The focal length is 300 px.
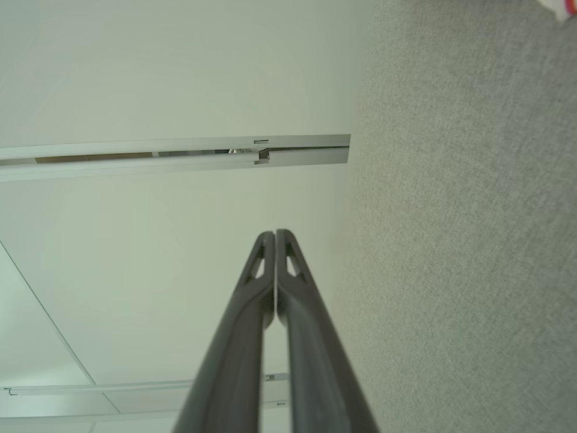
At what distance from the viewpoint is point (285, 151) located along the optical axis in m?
0.728

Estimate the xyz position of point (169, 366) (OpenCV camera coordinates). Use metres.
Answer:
(-0.475, 0.603, 1.149)

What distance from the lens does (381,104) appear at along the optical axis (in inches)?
11.44

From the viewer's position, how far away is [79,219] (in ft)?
2.399

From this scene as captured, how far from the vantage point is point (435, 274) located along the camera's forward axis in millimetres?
218

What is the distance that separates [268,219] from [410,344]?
0.600 meters

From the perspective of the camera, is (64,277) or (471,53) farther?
(64,277)

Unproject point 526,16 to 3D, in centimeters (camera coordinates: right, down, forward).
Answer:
(11.1, -9.3, 13.8)

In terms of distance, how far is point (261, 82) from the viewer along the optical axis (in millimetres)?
631

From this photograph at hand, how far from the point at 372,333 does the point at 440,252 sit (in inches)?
6.54

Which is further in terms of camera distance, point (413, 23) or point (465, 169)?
point (413, 23)

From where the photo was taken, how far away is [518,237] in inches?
5.98

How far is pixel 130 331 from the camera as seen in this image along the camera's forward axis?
3.278 feet

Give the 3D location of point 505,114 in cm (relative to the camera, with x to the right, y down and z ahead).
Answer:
(11.0, -5.2, 15.4)

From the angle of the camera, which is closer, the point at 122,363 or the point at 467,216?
the point at 467,216

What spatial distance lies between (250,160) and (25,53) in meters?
0.507

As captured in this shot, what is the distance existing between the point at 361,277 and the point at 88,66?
0.648 m

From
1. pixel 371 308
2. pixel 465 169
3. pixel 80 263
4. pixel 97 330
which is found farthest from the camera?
pixel 97 330

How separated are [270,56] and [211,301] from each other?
0.746 metres

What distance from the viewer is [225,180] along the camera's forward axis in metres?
0.740

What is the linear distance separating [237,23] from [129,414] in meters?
1.718

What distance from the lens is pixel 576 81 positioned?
0.120 m

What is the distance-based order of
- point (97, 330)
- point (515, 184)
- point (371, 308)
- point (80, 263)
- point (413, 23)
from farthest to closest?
point (97, 330)
point (80, 263)
point (371, 308)
point (413, 23)
point (515, 184)
